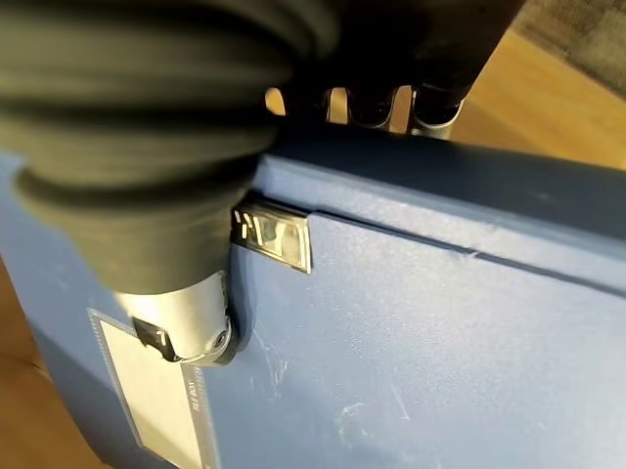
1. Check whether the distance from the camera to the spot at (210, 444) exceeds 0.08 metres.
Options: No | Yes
Yes
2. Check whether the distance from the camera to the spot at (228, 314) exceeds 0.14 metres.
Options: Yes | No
No
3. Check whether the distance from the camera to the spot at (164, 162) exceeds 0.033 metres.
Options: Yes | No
Yes
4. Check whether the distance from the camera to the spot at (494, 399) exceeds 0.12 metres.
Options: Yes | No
No
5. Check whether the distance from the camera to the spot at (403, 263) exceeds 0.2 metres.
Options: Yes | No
No
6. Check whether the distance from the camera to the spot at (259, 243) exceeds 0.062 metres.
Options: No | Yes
Yes
